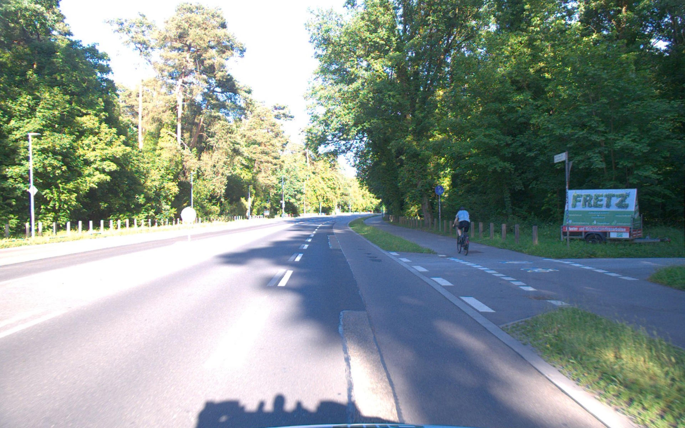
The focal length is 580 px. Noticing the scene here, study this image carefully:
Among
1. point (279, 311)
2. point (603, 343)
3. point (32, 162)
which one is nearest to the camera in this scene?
point (603, 343)

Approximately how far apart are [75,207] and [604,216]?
3144 cm

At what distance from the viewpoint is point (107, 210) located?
43.6 m

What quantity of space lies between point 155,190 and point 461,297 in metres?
43.7

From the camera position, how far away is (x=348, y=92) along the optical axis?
4335 cm

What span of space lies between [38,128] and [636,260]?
1219 inches

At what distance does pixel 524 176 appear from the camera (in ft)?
98.7

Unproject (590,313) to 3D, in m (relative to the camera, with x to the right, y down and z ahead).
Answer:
(3.64, 1.47, 8.63)

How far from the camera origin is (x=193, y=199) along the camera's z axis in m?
64.9

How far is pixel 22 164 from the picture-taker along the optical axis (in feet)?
107

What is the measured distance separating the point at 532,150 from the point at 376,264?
54.9ft

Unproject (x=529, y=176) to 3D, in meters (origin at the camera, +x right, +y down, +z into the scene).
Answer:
(9.44, -1.69, 30.05)

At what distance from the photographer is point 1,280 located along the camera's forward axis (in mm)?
12435

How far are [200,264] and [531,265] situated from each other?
9.34 metres

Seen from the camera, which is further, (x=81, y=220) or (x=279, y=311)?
(x=81, y=220)

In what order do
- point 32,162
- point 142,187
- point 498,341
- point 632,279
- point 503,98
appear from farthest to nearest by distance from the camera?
point 142,187 > point 32,162 > point 503,98 > point 632,279 > point 498,341

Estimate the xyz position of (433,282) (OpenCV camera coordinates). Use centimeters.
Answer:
(183, 148, 1236)

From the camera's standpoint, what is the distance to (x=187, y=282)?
12178mm

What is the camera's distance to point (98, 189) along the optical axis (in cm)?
3825

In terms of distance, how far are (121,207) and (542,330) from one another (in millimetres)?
42937

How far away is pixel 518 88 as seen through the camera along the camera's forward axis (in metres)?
32.4

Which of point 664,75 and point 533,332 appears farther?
point 664,75

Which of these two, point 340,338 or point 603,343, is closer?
point 603,343
